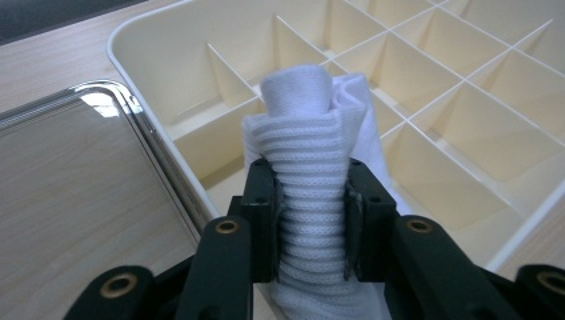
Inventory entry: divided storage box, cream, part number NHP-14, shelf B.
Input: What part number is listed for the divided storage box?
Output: NHP-14
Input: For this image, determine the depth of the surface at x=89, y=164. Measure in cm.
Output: 19.8
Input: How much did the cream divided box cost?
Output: Can't tell from the photo
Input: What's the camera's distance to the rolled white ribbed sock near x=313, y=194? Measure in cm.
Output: 8.9
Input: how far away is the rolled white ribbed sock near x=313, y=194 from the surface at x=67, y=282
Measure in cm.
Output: 15.7
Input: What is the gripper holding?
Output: A rolled white sock
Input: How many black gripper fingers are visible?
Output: Two
